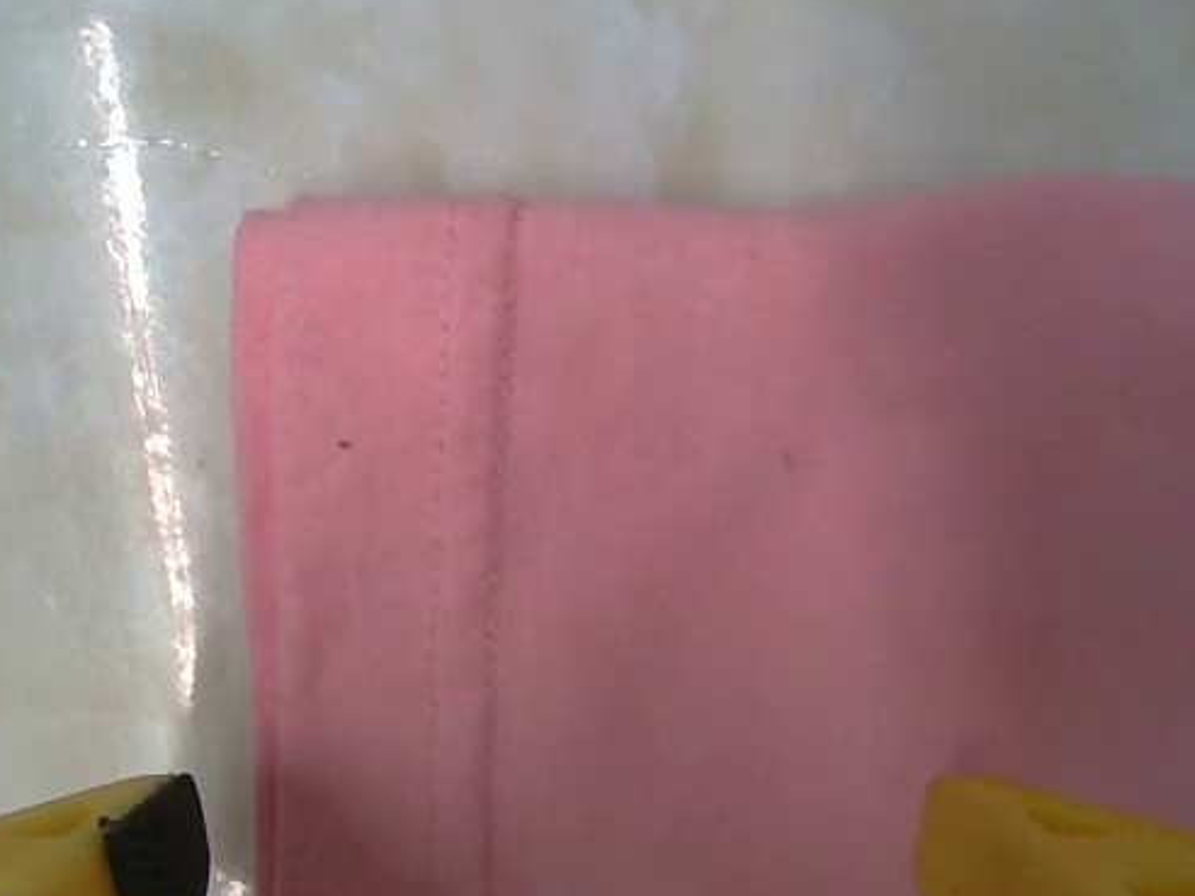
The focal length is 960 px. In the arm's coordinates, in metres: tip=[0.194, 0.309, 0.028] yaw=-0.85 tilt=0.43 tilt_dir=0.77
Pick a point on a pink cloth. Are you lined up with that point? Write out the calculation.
Pink cloth: pixel (678, 532)
Spot straight below the gripper: (564, 763)
Error right in the image: about 0.013 m
Error up in the image: about 0.027 m
Image right, in the arm's axes = (cos(yaw), sin(yaw)) = (cos(-0.85), sin(-0.85)) = (0.660, -0.751)
Image up, in the arm's axes = (-sin(yaw), cos(yaw)) = (0.751, 0.660)
Move = error right * image right + error up * image up = 0.013 * (0.660, -0.751) + 0.027 * (0.751, 0.660) = (0.029, 0.008) m
Goal = tip + move = (0.194, 0.309) + (0.029, 0.008) = (0.223, 0.317) m
Length of the move = sqrt(0.029^2 + 0.008^2) = 0.030 m
Lined up (within 0.02 m)? 0.030 >= 0.02, so no
